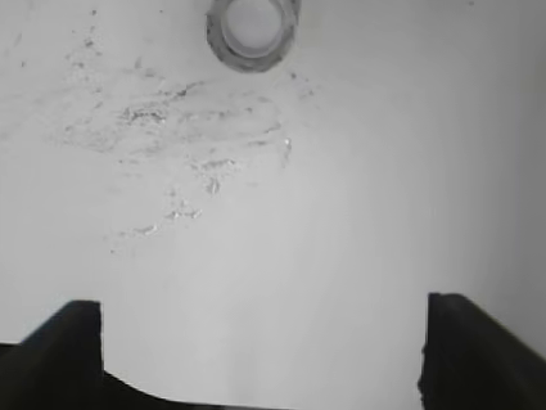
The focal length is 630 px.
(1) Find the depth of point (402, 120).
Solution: Roughly 23.0 cm.
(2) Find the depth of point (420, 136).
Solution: Roughly 23.1 cm.
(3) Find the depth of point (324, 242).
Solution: Roughly 25.1 cm.
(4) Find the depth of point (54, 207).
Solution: Roughly 25.2 cm.
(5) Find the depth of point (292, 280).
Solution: Roughly 25.8 cm.
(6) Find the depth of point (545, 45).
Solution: Roughly 21.6 cm.
